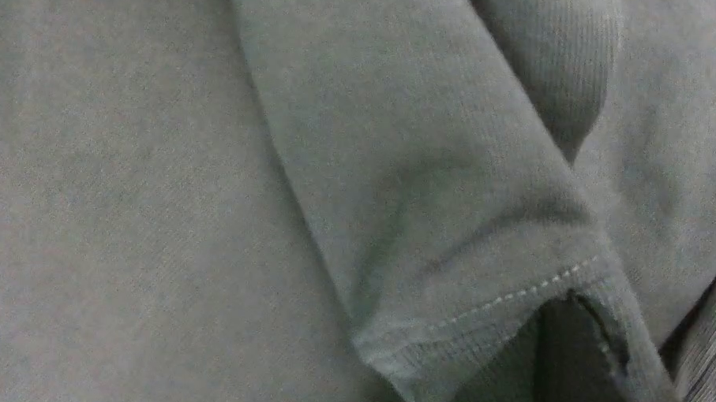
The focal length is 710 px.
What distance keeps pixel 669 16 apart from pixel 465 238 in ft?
0.206

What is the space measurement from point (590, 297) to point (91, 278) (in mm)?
92

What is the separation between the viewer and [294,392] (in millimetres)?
151

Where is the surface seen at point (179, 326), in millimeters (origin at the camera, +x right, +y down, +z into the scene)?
(-35, 25, 145)

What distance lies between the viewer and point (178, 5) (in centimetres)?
12.8

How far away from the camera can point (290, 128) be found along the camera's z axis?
12.7 centimetres

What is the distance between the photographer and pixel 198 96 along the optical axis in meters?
0.133

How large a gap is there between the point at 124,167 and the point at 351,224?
4.4cm

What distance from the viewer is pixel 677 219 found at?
0.142 m

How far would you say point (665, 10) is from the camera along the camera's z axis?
0.444 ft

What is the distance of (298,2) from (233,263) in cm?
5.3

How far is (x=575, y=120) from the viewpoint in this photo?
0.131m

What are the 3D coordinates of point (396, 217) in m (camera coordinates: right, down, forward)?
(0.007, 0.003, 0.123)

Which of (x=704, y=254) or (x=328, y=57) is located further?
(x=704, y=254)

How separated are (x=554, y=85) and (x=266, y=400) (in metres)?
0.086

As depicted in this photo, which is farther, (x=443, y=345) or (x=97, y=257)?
(x=97, y=257)

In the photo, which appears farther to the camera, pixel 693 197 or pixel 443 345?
pixel 693 197

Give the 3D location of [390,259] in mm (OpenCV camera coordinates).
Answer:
(6, 10, 123)

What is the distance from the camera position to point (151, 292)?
5.59 inches

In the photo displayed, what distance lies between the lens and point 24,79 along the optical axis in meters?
0.129
